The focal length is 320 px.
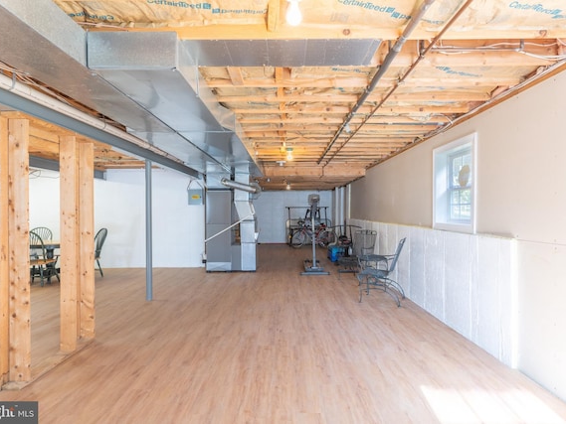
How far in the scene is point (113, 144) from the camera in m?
3.44

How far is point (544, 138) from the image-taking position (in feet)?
7.72

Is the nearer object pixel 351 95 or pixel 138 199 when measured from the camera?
pixel 351 95

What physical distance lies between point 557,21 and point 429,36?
0.69 metres

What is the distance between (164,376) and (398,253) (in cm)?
335

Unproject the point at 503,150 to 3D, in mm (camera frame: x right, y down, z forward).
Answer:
(1940, -541, 2816)

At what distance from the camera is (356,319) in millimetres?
3795

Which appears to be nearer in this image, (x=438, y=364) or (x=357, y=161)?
(x=438, y=364)

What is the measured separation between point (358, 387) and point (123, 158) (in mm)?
5619

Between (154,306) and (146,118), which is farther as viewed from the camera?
(154,306)

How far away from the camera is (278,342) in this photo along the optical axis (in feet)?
10.4

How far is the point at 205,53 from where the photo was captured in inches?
76.9

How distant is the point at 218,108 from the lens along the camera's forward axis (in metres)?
2.86

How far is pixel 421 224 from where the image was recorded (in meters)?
4.57

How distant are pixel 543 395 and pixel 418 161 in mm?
3228

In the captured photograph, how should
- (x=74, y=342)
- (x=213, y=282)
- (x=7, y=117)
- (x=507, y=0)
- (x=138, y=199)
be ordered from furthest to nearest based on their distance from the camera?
1. (x=138, y=199)
2. (x=213, y=282)
3. (x=74, y=342)
4. (x=7, y=117)
5. (x=507, y=0)

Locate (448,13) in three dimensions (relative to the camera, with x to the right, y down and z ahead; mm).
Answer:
(890, -1072, 1733)

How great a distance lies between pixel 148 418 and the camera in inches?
79.0

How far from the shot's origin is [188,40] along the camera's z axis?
6.09 feet

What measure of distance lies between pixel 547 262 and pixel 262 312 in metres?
2.97

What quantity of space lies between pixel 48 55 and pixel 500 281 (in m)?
3.46

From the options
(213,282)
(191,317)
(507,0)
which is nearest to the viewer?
(507,0)

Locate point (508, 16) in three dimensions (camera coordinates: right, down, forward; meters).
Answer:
(1.22, -1.06, 1.73)
